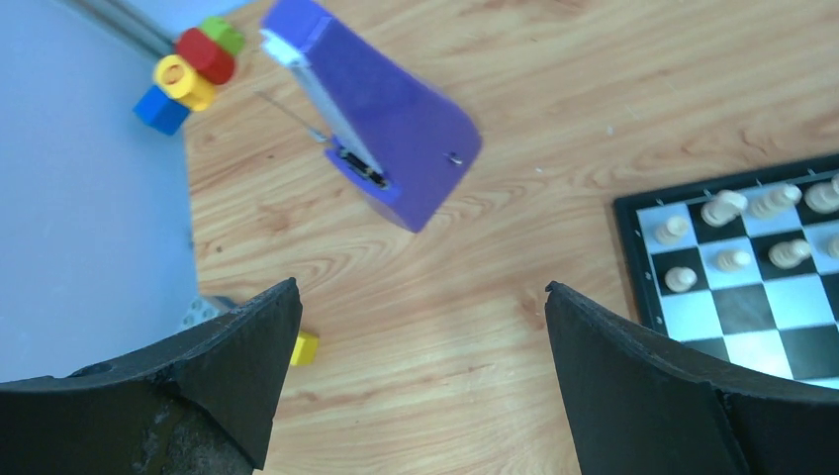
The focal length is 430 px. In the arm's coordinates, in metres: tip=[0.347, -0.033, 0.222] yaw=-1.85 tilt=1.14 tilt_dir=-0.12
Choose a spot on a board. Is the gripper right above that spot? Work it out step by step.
Board: pixel (756, 314)
Where the gripper would land: (506, 319)
Error right in the image ~ 0.168 m
Error up in the image ~ 0.002 m
Image right, in the arm's axes = (cos(yaw), sin(yaw)) = (cos(-1.85), sin(-1.85)) = (-0.276, -0.961)
Image up, in the arm's axes = (-sin(yaw), cos(yaw)) = (0.961, -0.276)
Move = error right * image right + error up * image up = 0.168 * (-0.276, -0.961) + 0.002 * (0.961, -0.276) = (-0.044, -0.162) m
Target = tip + move = (0.347, -0.033) + (-0.044, -0.162) = (0.303, -0.195) m
Distance to move = sqrt((-0.044)**2 + (-0.162)**2) = 0.168 m
Lined up (within 0.02 m)? 0.168 >= 0.02, so no
